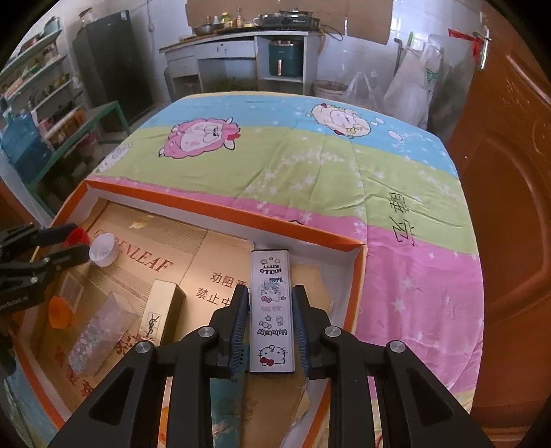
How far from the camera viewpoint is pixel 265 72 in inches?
45.81

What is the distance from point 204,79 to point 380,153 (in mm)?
1709

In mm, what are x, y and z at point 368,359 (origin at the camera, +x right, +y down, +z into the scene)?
(37, 47, 65)

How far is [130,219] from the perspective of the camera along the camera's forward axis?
0.564 feet

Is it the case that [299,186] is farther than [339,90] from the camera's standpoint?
No

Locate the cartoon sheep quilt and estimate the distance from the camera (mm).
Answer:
(310,165), 203 mm

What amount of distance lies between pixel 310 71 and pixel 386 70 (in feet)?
2.054

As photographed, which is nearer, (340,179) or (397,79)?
(340,179)

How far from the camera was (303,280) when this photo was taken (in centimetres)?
13.3

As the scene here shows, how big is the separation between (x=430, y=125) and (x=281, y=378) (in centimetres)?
139.1

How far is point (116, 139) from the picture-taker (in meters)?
1.566

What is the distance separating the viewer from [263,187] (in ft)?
0.616

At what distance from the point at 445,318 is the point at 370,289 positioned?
7.4 cm

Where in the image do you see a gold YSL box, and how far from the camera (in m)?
[162, 312], 0.108 m

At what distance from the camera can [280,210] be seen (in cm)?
17.3

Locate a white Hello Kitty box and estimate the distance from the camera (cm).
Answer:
[272, 310], 11.6 cm

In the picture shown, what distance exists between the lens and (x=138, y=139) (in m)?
0.275

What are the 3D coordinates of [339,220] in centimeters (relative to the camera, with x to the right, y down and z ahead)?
(5.4, -1.3, 16.5)

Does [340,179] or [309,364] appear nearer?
[309,364]

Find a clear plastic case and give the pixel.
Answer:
[100,331]

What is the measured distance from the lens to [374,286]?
134 mm
